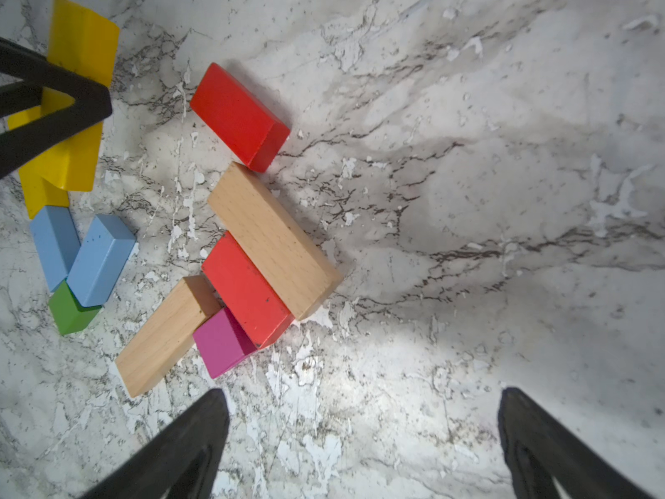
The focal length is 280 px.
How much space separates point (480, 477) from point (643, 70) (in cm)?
17.6

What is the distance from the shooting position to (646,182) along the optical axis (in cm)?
10.0

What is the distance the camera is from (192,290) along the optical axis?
7.18 inches

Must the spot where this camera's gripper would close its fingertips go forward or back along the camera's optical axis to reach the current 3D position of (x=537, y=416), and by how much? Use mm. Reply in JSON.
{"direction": "back", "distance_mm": 18}

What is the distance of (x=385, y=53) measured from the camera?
0.471 ft

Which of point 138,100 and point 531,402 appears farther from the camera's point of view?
point 138,100

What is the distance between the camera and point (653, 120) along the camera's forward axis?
0.324 ft

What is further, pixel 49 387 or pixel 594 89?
pixel 49 387

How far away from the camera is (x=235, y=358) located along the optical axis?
16.7 centimetres

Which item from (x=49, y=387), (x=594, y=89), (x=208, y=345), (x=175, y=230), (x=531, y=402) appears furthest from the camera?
(x=49, y=387)

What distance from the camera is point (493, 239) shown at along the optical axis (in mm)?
123

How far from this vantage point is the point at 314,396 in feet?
0.53

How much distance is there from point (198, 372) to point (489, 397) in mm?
181

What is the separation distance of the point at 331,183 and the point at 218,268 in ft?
0.27

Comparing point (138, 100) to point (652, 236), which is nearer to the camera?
point (652, 236)

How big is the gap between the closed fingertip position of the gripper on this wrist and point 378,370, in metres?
0.05

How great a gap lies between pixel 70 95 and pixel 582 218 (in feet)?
0.79

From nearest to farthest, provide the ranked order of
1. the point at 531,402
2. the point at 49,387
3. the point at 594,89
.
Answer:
the point at 531,402 < the point at 594,89 < the point at 49,387

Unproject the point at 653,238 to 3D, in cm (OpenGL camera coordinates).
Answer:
(12.6, 0.4, -9.9)

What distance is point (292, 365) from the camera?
16.8 cm

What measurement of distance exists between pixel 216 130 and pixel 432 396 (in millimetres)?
181

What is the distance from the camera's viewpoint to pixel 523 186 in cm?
11.7

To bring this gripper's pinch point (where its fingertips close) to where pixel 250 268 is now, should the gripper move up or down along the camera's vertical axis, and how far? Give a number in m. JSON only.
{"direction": "up", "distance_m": 0.040}

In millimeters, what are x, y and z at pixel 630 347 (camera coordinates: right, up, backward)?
(119, -37, -102)

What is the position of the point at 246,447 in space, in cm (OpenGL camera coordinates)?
(-5.3, -11.7, -18.3)

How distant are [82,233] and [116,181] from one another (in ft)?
0.19

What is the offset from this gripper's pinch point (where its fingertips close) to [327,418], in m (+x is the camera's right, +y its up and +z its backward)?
(-0.011, -0.038, -0.064)
